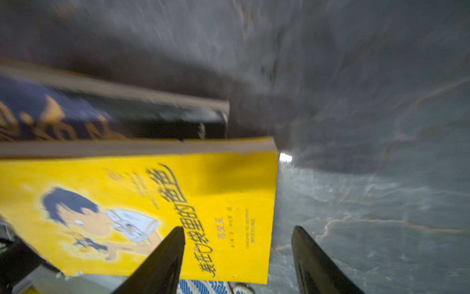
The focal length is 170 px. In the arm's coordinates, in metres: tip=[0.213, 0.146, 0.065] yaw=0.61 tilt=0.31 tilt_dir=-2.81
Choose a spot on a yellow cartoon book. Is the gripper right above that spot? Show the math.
Yellow cartoon book: pixel (95, 199)
Where the gripper would land: (245, 206)
Offset right in the picture ≈ -0.106 m
Offset up in the picture ≈ 0.000 m
Picture right, in the arm's axes = (cos(yaw), sin(yaw)) = (cos(0.61), sin(0.61)) = (0.820, 0.573)
Picture up, in the arm's axes = (-sin(yaw), cos(yaw)) = (-0.573, 0.820)
Move = offset right × picture right + offset up × picture up = -0.106 × (0.820, 0.573) + 0.000 × (-0.573, 0.820) = (-0.087, -0.061) m
New position = tip + move = (0.213, 0.146) + (-0.087, -0.061) = (0.126, 0.085) m
Distance to move = √((-0.087)² + (-0.061)²) = 0.106 m
Lined up (within 0.02 m)? 0.106 ≥ 0.02, so no
